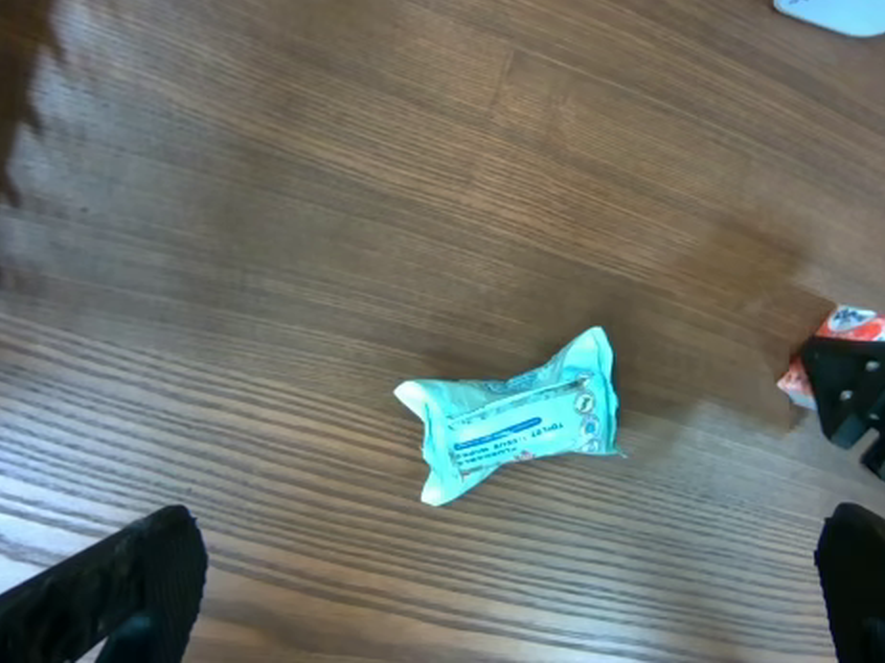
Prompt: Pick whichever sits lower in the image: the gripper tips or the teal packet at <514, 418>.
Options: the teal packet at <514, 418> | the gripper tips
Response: the gripper tips

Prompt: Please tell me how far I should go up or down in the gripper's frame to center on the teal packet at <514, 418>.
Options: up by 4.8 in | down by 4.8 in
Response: down by 4.8 in

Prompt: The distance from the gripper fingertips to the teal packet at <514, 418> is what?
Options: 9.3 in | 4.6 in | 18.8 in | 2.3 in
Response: 9.3 in

